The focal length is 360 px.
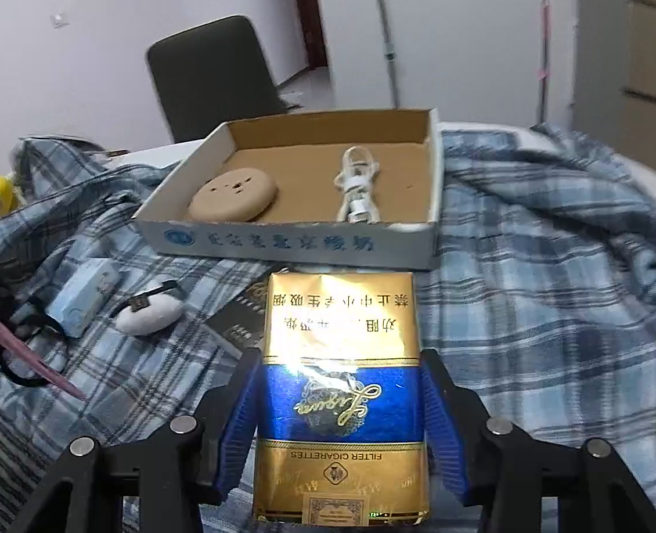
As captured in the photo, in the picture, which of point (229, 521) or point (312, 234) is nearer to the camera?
point (229, 521)

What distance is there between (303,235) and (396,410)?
0.15 meters

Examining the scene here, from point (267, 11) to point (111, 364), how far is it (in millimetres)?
3721

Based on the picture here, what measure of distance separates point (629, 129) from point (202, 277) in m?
1.01

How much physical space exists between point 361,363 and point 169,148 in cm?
53.3

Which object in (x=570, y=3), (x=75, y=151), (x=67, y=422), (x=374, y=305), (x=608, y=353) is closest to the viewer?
(x=374, y=305)

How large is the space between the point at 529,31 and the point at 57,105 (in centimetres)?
209.1

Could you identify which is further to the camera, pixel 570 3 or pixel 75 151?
pixel 570 3

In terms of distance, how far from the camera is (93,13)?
1.26m

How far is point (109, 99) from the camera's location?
5.172 ft

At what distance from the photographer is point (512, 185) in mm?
261

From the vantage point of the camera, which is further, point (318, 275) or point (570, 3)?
point (570, 3)

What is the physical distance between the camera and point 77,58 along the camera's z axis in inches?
50.37

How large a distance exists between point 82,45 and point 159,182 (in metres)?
1.79

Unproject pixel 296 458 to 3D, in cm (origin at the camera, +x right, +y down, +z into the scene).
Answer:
(-1.0, 5.8, 9.7)

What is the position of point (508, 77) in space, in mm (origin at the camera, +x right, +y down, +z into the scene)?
(660, -696, 1057)

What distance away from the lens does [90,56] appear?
1.36 metres

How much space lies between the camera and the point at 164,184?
304mm

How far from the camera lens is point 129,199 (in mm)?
339

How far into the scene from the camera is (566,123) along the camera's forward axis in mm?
1081

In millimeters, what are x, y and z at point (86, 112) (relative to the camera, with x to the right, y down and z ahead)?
(-1293, -816, 1448)

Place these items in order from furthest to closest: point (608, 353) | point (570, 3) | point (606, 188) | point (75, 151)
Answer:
1. point (570, 3)
2. point (75, 151)
3. point (606, 188)
4. point (608, 353)

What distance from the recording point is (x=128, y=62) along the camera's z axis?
162.3 cm
